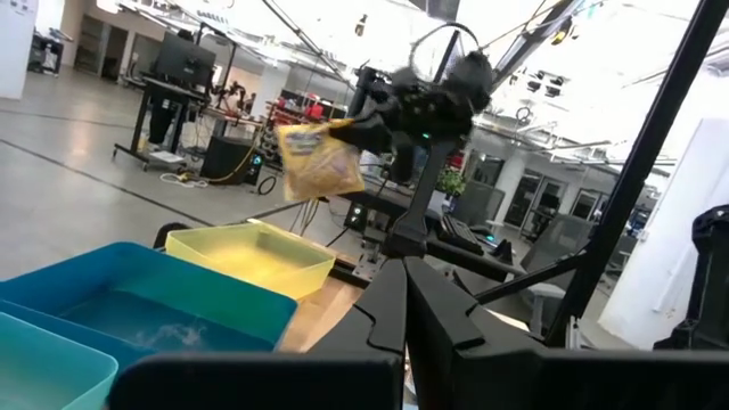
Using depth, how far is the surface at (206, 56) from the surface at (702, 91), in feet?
16.7
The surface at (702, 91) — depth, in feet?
11.4
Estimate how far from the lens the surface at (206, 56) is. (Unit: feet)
13.6
